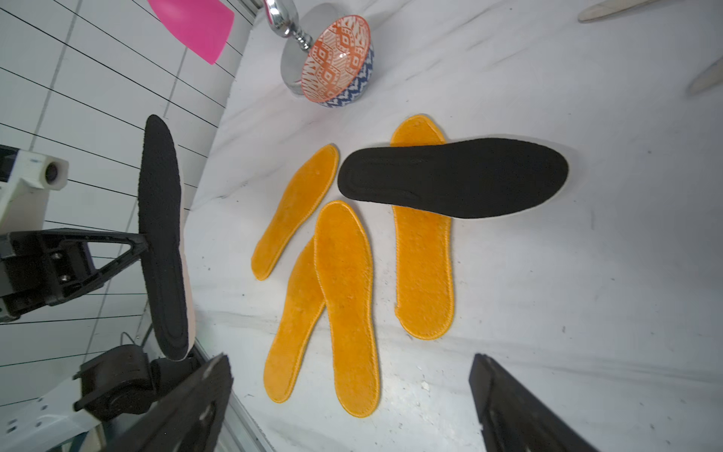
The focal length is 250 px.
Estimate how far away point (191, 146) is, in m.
0.662
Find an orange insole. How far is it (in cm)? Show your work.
Location: (310, 184)
Opposite edges: (253, 272), (333, 146)
Size in pixels = sqrt((333 - 253)**2 + (272 - 146)**2) = 149 px
Physical size ~ 24.1 cm
Distance from the camera = focal length * physical size / size in pixels = 250 * 24.1 / 149 = 40.4 cm
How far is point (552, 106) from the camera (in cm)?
23.8
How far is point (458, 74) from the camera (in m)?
0.298
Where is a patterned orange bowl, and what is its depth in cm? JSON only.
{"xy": [340, 60], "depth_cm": 38.6}
